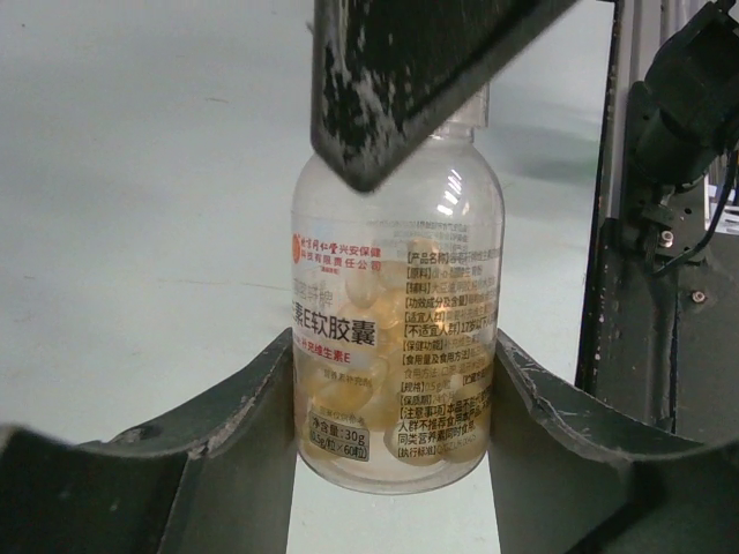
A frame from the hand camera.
The distance from the camera to the surface at (431, 312) comes out to four inches.
The camera is separated from the surface at (101, 60) by twenty-two inches.
The camera sees the surface at (566, 506) at a depth of three inches.
The depth of the surface at (135, 67) is twenty-two inches.
Between the surface at (738, 23) and the surface at (39, 178), the one that lies farther from the camera is the surface at (39, 178).
